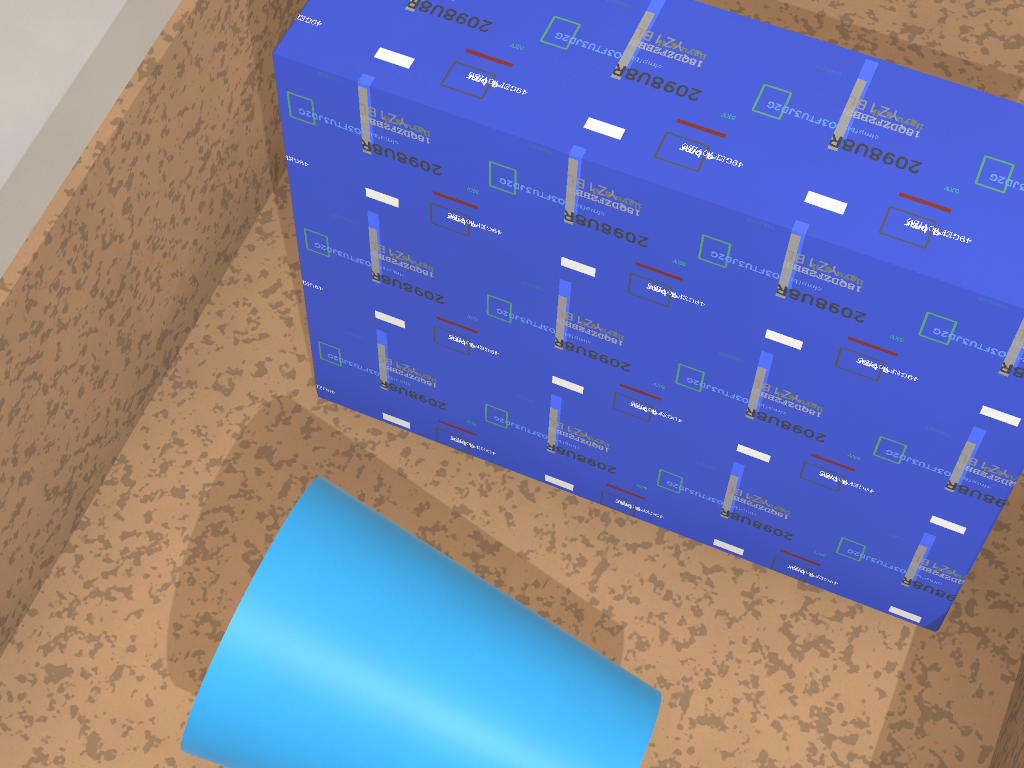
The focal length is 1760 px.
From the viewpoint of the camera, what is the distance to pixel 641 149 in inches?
16.88

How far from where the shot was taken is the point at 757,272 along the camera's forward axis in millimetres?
434

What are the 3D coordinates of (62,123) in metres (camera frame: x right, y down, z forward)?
(-0.165, -0.095, 0.643)

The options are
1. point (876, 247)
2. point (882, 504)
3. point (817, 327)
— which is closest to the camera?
point (876, 247)

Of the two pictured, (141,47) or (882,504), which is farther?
(141,47)

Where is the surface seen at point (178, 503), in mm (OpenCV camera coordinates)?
(-108, 39, 568)

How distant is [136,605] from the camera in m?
0.552

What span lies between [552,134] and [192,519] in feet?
0.672

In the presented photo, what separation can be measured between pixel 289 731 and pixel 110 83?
0.302 m

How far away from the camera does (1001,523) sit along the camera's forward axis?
560mm

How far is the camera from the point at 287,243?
0.614 meters

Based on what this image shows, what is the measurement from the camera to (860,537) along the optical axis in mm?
512

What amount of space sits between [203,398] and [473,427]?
0.319ft

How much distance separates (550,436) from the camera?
0.538 metres

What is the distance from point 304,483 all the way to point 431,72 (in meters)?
0.177

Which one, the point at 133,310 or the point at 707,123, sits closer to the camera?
the point at 707,123

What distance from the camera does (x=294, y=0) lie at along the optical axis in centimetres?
58.2

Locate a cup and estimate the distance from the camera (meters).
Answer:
(402, 663), 0.444 meters
